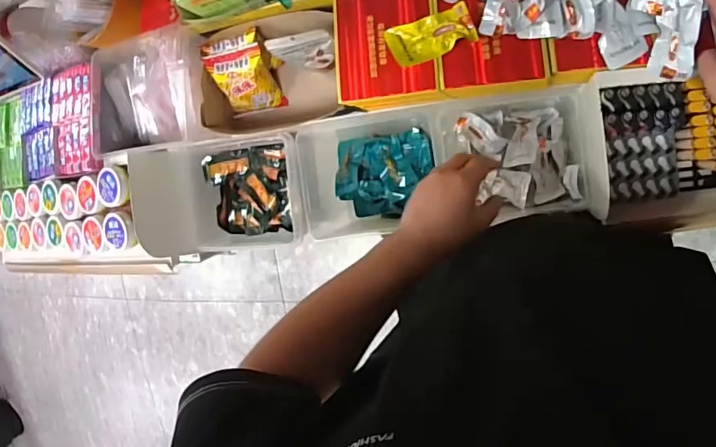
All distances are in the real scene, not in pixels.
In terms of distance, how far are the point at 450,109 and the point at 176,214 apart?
43.5 centimetres

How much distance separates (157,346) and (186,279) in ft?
1.07

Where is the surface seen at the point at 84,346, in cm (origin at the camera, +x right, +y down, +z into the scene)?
(-127.0, 57.6, 196.2)

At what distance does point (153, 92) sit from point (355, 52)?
283 mm

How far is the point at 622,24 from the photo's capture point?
15.26 inches

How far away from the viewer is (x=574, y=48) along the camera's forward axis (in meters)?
0.42

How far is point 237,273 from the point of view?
1636mm

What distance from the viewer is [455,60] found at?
1.518ft

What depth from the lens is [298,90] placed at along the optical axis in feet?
2.03

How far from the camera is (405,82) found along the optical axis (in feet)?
1.57

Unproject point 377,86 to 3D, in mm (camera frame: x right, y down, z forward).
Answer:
(17, -138, 490)

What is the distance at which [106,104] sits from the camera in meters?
0.65

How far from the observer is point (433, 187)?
493 mm

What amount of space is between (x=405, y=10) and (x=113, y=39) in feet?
1.25

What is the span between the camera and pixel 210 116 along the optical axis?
1.998 feet

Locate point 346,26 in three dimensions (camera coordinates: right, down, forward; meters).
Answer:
(-0.018, -0.205, 0.494)
